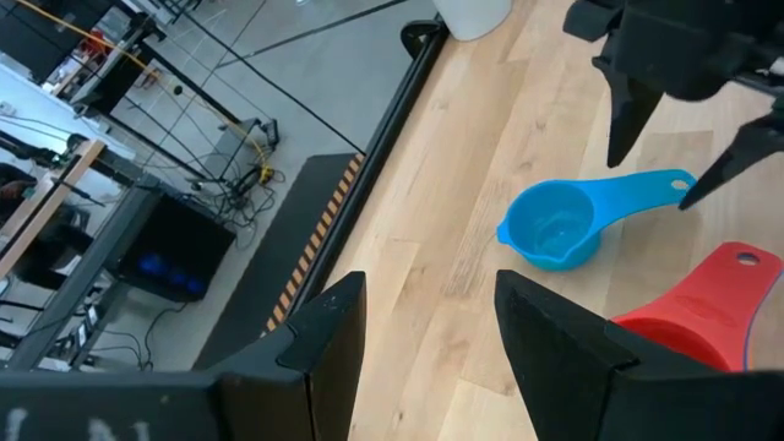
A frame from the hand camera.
Input: Is the light blue cup located at the right of the gripper, in this picture? Reply YES or NO.
Output: YES
Input: How far forward along the gripper's pointing direction does the light blue cup sit relative to the gripper's fingertips?
Output: 22.8 centimetres
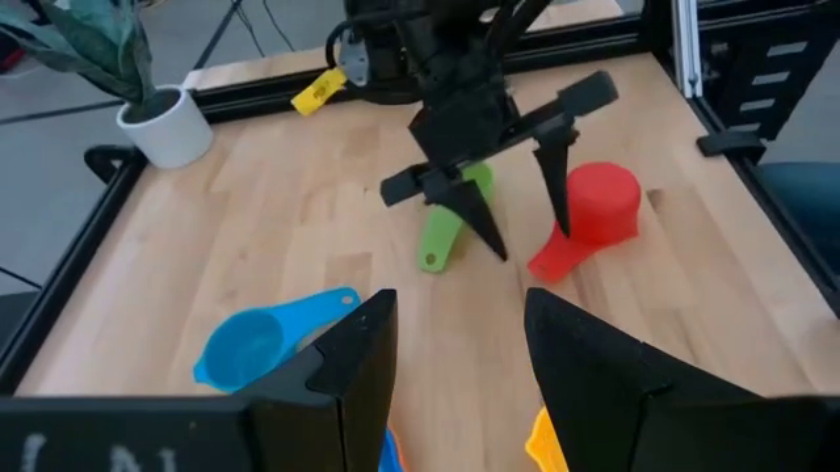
Input: Is the light blue cup located at (255, 341) located at the right of the gripper, in this picture? Reply YES or NO.
Output: NO
Input: How far forward along the gripper's pointing direction does the light blue cup located at (255, 341) sit relative to the gripper's fingertips?
Output: 23.0 centimetres
